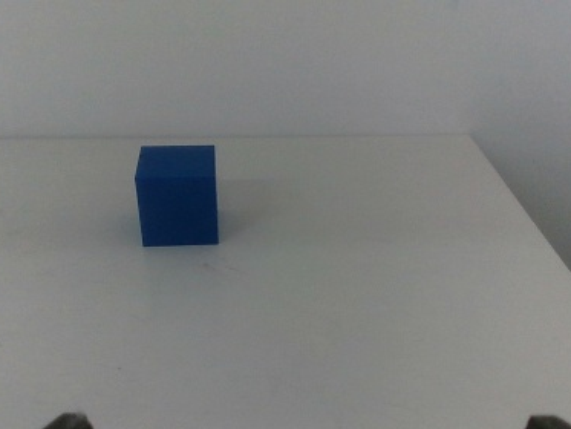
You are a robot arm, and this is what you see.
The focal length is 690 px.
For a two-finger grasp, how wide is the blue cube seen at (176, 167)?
5.0 centimeters
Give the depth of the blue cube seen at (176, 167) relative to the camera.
45.2 centimeters
